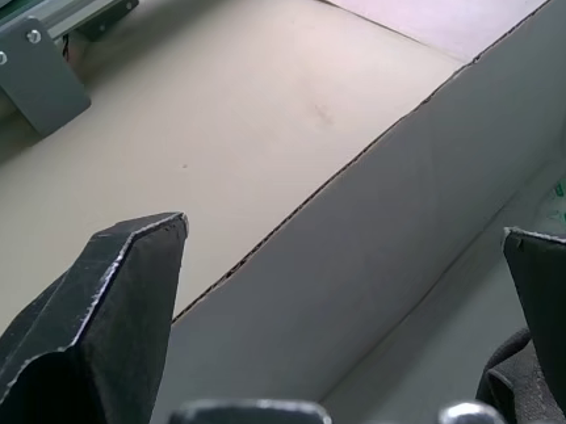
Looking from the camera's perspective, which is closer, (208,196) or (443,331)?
(443,331)

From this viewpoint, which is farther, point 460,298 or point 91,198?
point 91,198

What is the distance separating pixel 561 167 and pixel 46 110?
0.314 metres

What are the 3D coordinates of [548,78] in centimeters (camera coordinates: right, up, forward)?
(12.2, 6.2, 23.2)

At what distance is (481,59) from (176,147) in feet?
0.608

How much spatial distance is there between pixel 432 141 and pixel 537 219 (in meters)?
0.107

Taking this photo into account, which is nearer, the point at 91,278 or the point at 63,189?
the point at 91,278

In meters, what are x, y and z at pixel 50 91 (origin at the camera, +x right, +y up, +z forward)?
(-0.148, 0.077, 0.336)

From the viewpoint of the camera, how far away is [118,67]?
0.388 meters

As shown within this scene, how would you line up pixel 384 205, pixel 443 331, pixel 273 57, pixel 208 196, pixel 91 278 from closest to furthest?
pixel 91 278 → pixel 384 205 → pixel 443 331 → pixel 208 196 → pixel 273 57

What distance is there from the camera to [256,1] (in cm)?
40.8

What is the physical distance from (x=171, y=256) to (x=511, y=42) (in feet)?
0.536

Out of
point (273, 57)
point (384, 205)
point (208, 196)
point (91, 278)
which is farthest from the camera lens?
point (273, 57)

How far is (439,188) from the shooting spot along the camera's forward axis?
0.695ft

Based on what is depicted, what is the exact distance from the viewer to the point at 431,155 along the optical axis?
196 mm

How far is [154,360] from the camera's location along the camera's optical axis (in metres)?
0.080

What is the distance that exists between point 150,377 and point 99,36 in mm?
405

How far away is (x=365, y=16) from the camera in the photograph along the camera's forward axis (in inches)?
14.17

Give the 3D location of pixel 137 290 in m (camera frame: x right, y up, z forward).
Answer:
(-0.021, -0.011, 0.075)

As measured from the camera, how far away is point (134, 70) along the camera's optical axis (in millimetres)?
381

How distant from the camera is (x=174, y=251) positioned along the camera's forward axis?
0.315ft

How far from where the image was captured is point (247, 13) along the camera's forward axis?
0.400m

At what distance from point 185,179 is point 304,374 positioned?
134 mm
